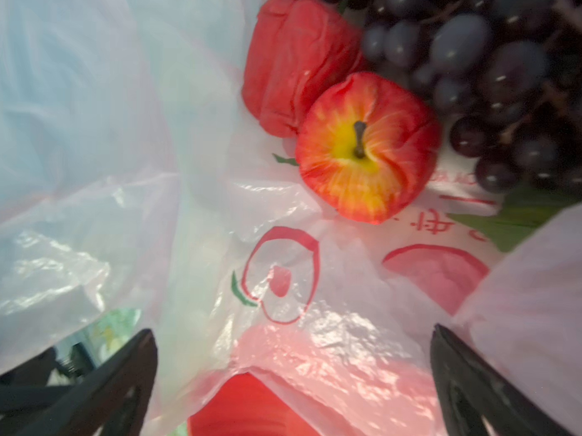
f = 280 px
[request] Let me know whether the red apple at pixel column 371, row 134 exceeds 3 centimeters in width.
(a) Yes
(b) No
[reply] (a)
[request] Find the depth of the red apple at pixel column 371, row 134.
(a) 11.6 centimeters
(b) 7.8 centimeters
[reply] (a)
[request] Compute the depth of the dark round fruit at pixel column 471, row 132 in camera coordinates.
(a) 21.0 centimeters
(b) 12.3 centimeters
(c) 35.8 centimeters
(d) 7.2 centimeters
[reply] (b)
